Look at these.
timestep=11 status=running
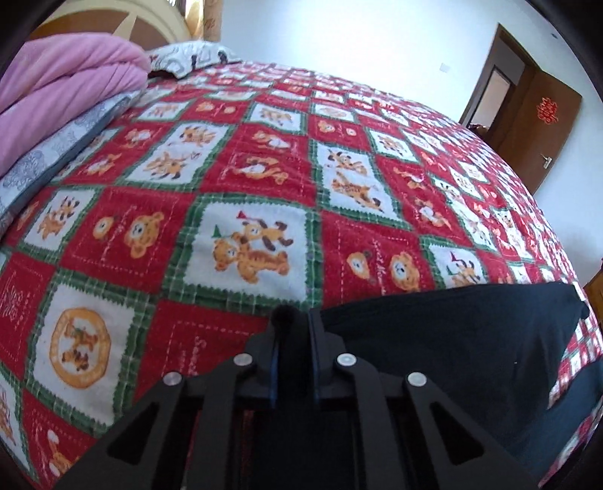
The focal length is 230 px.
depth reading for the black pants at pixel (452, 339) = 0.125 metres
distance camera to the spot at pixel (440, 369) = 0.111 metres
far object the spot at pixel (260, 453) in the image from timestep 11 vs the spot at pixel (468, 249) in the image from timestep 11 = The spot at pixel (468, 249) in the image from timestep 11
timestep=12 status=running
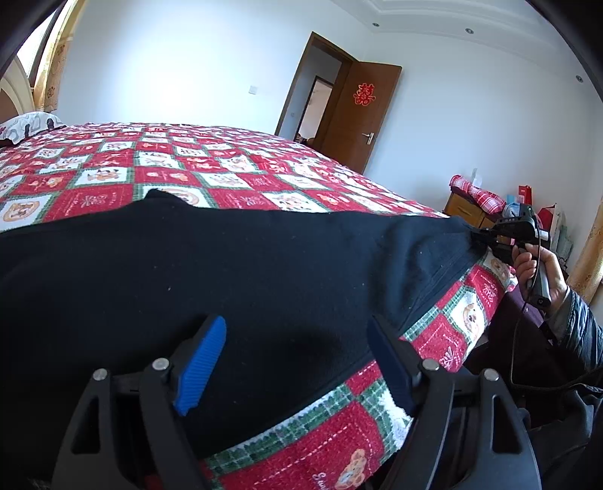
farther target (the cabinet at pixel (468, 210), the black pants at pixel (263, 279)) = The cabinet
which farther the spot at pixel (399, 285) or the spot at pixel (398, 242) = The spot at pixel (398, 242)
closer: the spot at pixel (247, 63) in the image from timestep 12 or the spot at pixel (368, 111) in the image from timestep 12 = The spot at pixel (247, 63) in the image from timestep 12
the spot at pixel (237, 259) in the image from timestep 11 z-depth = 0.137 metres
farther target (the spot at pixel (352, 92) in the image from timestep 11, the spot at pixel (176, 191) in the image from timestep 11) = The spot at pixel (352, 92) in the image from timestep 11
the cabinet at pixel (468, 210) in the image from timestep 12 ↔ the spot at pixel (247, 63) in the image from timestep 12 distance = 2.472 metres
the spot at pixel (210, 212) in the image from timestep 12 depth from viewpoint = 0.170 metres
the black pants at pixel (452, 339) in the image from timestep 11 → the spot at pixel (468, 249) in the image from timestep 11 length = 0.130 metres
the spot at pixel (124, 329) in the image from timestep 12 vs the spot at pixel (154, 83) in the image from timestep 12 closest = The spot at pixel (124, 329) in the image from timestep 12
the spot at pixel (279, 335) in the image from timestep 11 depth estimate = 0.093 metres
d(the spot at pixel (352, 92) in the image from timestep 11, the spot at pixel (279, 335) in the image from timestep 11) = 0.794 metres
